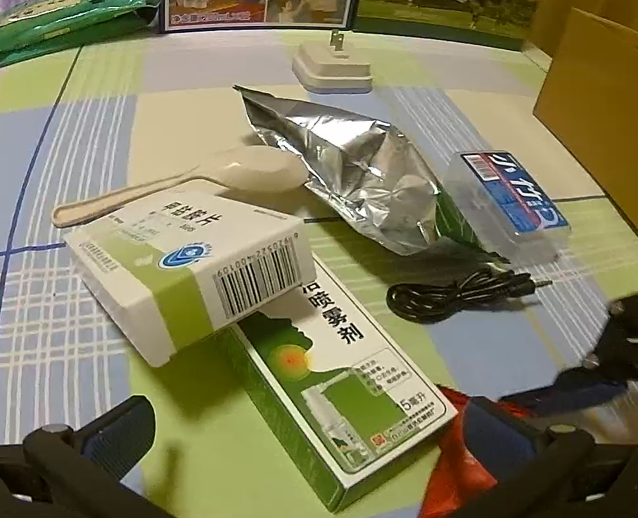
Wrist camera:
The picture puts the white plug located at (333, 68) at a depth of 15.3 inches.
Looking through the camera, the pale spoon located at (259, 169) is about 10.2 inches away.
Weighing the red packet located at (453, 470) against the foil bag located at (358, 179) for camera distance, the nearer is the red packet.
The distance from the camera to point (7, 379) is 7.1 inches.
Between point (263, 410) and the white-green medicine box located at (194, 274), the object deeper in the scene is point (263, 410).
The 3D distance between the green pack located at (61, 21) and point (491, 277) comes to 18.2 inches.
